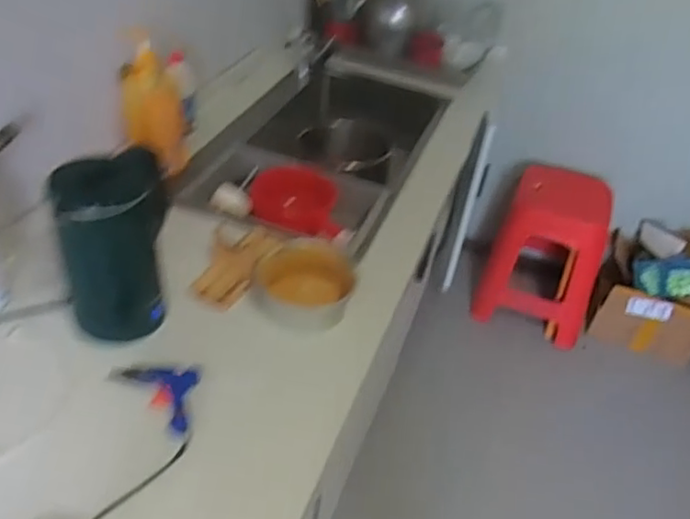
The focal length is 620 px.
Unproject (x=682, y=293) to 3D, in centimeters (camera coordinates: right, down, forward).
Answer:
(106.1, 10.5, 194.5)

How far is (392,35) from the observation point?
180.1 cm

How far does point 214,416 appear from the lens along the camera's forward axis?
88.6 cm

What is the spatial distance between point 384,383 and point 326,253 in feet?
2.634

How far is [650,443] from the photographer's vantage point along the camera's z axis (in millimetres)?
2067

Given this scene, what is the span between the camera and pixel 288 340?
1023 millimetres

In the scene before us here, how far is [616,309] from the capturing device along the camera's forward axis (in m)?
2.107

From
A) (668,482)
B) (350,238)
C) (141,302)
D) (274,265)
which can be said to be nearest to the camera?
(141,302)

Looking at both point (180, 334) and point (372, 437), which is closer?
point (180, 334)

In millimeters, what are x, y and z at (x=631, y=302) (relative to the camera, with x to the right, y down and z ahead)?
(950, 141, 2052)

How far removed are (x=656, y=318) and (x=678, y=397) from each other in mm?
289

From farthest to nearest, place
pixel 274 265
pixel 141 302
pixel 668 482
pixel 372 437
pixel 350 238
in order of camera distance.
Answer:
1. pixel 668 482
2. pixel 372 437
3. pixel 350 238
4. pixel 274 265
5. pixel 141 302

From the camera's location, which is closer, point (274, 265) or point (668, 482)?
point (274, 265)

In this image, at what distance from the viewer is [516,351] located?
2.158m

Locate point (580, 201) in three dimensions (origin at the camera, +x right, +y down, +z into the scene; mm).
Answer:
(739, -183, 1943)

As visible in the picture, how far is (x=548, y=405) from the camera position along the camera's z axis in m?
2.140

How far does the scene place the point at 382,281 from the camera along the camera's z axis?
3.666 ft

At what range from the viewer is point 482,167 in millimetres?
1826

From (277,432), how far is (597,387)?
1620 millimetres

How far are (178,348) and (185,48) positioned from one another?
0.674 m

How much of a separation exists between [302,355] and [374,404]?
0.785m

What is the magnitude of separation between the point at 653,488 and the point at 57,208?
198.3 centimetres

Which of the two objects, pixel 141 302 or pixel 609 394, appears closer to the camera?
pixel 141 302
